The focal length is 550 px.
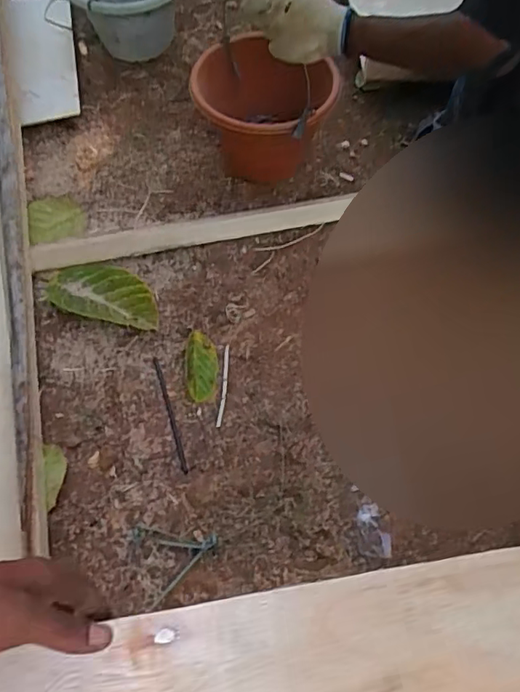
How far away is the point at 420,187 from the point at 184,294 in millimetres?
419

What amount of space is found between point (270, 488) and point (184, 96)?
836 mm

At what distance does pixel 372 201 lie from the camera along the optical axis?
88.5 centimetres

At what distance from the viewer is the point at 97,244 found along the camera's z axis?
0.969 meters

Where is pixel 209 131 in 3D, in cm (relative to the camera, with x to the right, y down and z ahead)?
(-10.3, -43.7, 110.8)

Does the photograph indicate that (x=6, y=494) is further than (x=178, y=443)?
No

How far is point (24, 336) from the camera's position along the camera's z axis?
85.7 centimetres

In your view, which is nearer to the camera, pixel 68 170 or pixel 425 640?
pixel 425 640

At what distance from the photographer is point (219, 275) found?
0.949 meters

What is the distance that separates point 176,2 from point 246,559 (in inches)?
44.27

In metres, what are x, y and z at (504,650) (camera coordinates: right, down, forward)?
(0.228, 0.284, 0.522)

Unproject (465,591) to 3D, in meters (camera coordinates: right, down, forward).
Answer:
(0.196, 0.234, 0.532)

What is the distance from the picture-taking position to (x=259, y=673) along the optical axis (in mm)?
437

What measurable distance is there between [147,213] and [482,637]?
32.63 inches

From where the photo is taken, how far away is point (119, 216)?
101.0cm

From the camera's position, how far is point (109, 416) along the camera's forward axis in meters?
0.844

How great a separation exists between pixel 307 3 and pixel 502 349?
60.6cm

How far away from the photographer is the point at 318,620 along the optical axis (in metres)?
0.470

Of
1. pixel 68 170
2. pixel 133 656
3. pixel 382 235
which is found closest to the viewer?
pixel 133 656

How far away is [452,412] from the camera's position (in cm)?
88.5

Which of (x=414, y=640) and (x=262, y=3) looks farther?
(x=262, y=3)

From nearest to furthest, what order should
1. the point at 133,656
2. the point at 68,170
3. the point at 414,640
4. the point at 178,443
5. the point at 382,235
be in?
the point at 133,656
the point at 414,640
the point at 178,443
the point at 382,235
the point at 68,170

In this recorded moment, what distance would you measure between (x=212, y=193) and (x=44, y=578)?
2.661 ft
